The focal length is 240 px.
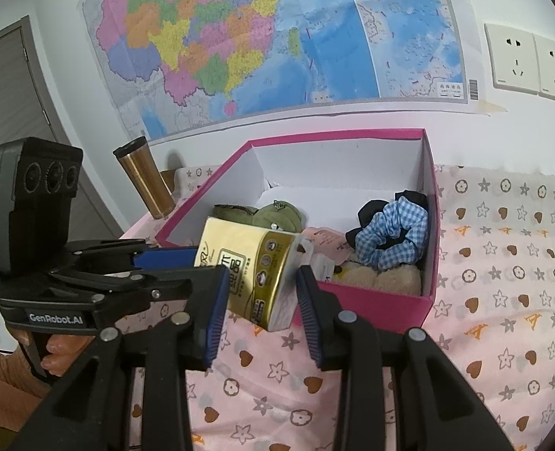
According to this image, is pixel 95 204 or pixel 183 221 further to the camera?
pixel 95 204

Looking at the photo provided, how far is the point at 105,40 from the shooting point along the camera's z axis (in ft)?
1.341

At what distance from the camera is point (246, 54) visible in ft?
1.053

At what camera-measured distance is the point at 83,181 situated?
1.063 m

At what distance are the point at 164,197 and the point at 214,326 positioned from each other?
0.523 metres

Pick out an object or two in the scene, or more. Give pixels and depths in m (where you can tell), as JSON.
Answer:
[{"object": "box", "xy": [368, 303], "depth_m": 0.150}, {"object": "pink patterned cloth", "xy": [505, 280]}, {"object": "gold tumbler", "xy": [145, 181], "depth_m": 0.483}]

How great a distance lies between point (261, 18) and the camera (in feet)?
0.870

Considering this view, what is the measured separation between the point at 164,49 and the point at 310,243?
52.4 centimetres

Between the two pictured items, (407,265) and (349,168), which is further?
(349,168)

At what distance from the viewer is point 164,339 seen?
0.066 meters

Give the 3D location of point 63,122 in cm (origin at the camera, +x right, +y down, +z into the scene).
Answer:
(-121.7, -57.5, 86.7)

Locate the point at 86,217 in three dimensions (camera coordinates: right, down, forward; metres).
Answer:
(-1.142, -0.029, 1.119)

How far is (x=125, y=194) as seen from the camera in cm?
105.4

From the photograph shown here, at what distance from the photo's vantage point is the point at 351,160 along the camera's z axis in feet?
1.125

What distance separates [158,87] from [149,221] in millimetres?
336

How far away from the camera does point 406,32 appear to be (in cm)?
19.6

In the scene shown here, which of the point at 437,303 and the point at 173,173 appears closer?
the point at 437,303

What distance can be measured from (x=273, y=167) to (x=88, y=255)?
13.40 inches
